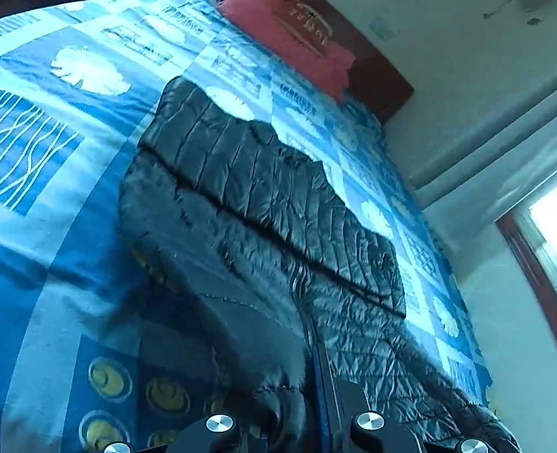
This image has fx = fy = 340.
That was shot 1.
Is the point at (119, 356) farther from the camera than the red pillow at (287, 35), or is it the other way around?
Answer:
red pillow at (287, 35)
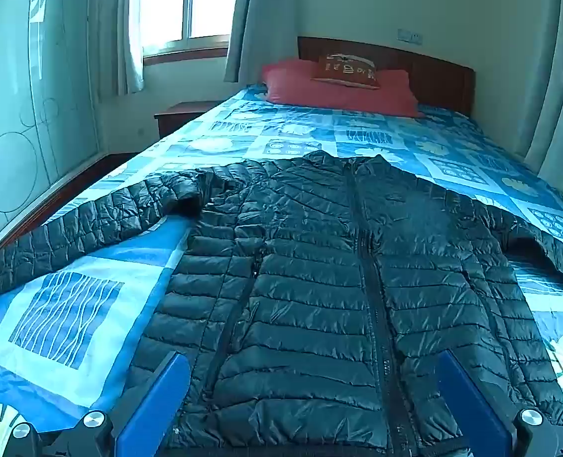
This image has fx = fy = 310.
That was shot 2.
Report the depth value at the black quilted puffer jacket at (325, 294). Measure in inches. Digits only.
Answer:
14
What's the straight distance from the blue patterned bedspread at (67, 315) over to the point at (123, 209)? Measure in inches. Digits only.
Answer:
9
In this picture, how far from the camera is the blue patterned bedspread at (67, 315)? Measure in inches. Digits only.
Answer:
13
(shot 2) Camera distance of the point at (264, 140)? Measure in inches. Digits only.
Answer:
36
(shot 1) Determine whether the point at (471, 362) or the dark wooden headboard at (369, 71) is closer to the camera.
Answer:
point at (471, 362)
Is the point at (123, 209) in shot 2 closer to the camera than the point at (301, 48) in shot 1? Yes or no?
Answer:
Yes.
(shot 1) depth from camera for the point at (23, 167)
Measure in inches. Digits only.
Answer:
11
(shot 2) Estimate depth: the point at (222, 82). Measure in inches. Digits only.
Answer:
75
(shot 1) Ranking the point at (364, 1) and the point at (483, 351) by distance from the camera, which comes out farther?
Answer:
point at (364, 1)
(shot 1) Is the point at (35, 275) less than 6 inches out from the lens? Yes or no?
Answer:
No.
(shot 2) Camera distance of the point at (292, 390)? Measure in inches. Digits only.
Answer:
9
